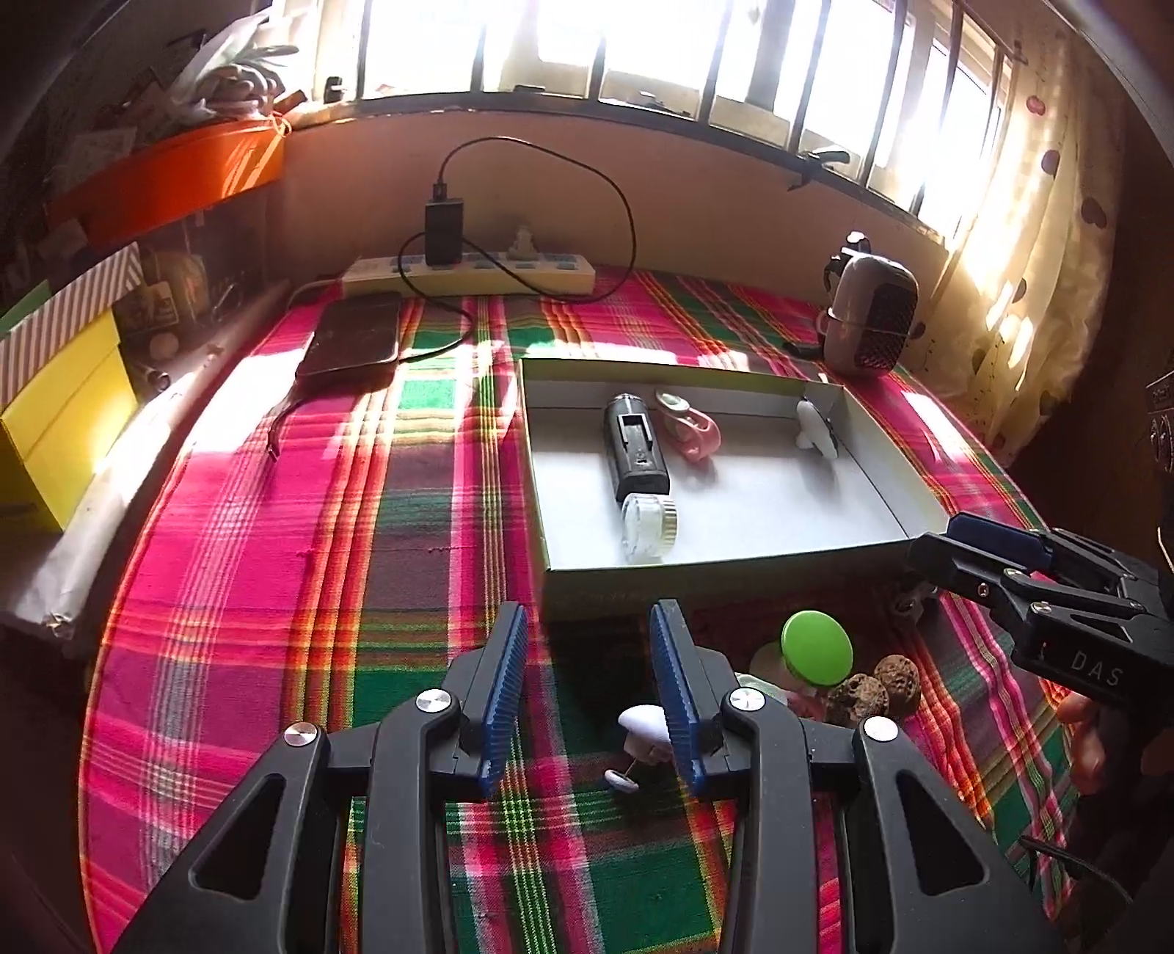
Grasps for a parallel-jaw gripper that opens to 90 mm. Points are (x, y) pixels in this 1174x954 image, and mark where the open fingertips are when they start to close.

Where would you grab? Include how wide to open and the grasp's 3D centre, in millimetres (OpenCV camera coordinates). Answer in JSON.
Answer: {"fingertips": [[257, 438], [297, 429]], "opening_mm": 28, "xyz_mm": [-186, -39, 223]}

